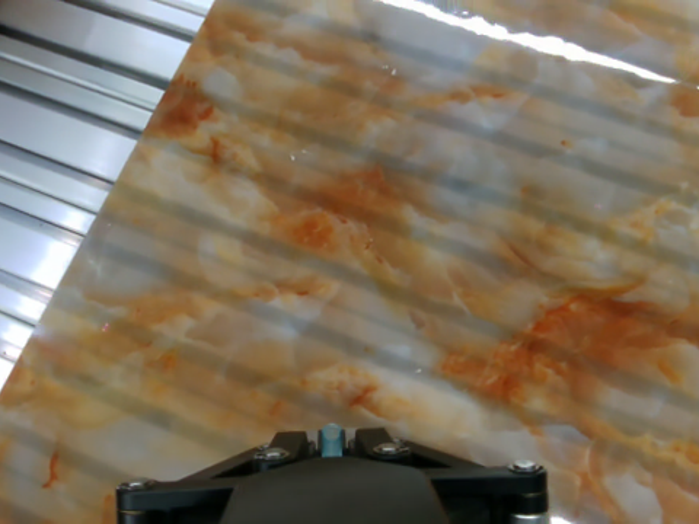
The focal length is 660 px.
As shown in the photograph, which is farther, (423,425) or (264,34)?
(264,34)

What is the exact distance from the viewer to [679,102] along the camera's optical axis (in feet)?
1.40

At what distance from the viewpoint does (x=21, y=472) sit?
0.38 metres

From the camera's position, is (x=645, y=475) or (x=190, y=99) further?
(x=190, y=99)

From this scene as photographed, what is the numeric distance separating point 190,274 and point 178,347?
4.6 cm

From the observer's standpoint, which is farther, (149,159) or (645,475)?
(149,159)

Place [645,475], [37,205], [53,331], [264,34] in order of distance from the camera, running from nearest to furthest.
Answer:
[645,475], [53,331], [37,205], [264,34]

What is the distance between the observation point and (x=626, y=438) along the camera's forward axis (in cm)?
37.0

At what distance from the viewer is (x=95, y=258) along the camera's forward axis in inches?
16.38

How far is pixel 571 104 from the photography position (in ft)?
1.41

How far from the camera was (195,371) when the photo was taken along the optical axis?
0.39 metres

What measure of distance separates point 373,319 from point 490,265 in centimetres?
7.8

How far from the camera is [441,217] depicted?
41.3cm

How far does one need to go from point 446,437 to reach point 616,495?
0.10m

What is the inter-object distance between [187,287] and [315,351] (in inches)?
3.56

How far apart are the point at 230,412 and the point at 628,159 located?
290mm

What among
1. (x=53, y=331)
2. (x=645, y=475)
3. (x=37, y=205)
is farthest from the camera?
(x=37, y=205)

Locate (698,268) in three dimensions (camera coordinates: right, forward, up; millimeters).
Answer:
(207, 396, -4)

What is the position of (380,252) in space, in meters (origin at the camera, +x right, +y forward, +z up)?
(0.019, 0.408, 0.006)

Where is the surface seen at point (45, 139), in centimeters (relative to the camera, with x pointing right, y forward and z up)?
(-20.5, 44.4, 8.3)

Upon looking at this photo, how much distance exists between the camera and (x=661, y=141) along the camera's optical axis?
0.42 meters

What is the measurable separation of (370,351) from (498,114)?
0.578 feet

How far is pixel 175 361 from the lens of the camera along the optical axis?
1.294 feet
